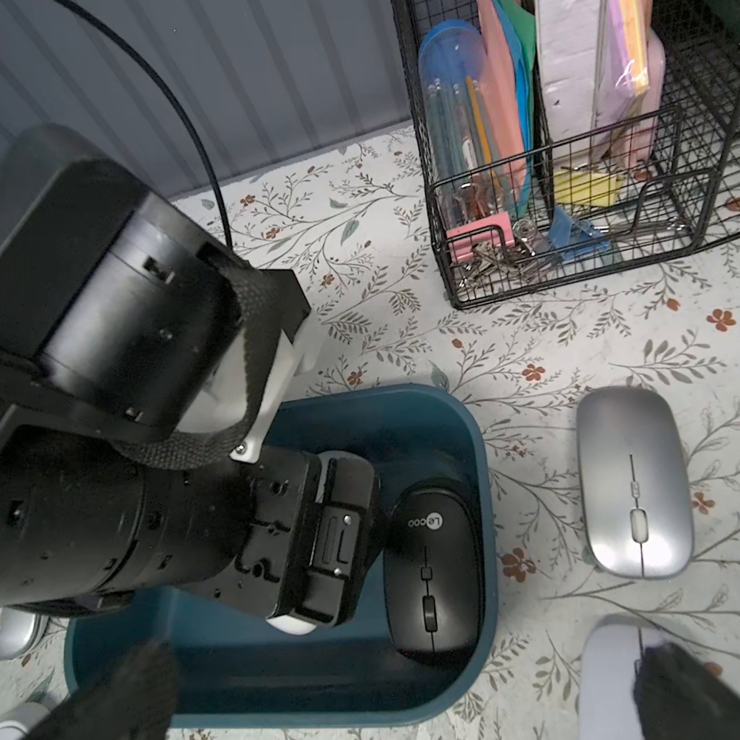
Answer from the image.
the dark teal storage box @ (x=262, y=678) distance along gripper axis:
0.132 meters
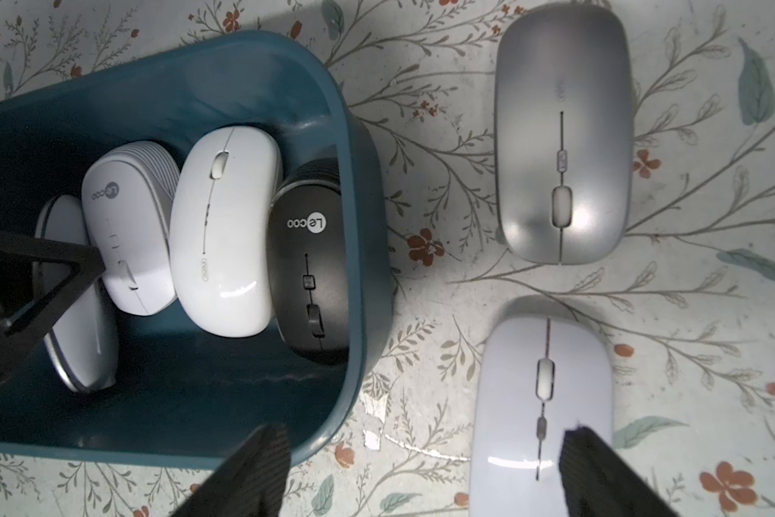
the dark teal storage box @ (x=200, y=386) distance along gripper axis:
0.097 meters
